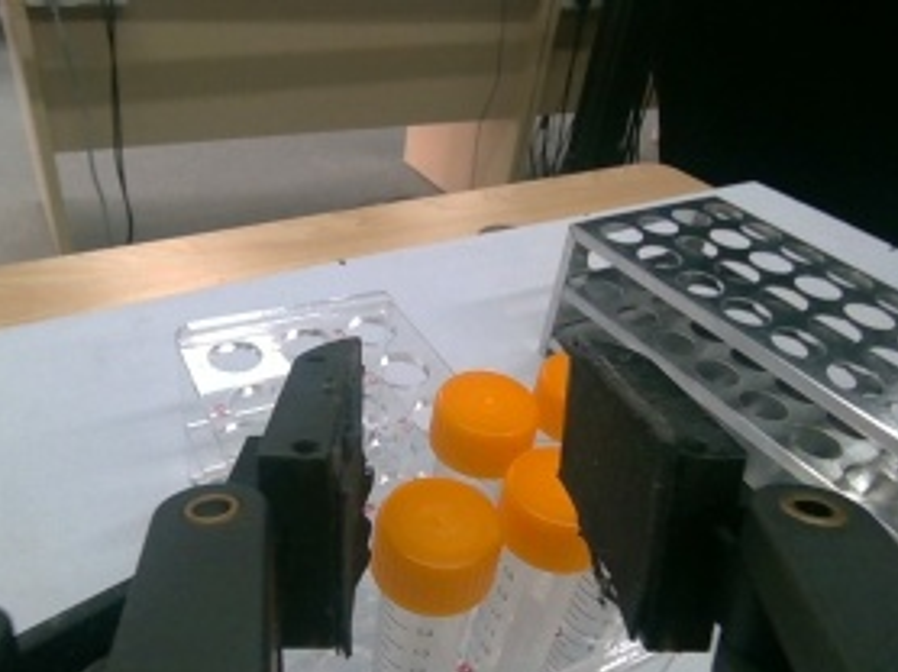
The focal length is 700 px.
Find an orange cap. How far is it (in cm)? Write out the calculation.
Position in the image: (437, 541)
Edge pixels: (436, 479), (436, 615)
Size in the image = 615 − 479 = 136 px
Physical size ≈ 2.3 cm
Depth = focal length × physical size / size in the image = 700 × 2.3 / 136 = 11.8 cm
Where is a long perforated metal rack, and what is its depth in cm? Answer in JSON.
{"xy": [880, 405], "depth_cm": 22.9}
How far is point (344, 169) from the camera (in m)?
2.241
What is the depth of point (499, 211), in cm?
53.7
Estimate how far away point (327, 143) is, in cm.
241.9
